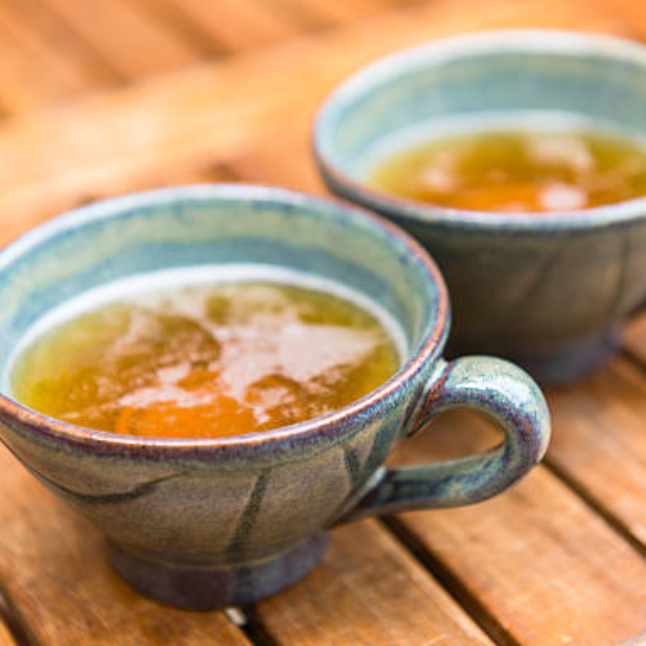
[request] Please tell me the depth of the sharply focused ceramic cup near (265,474) as seen from the camera.
[reply] Approx. 42.8 cm.
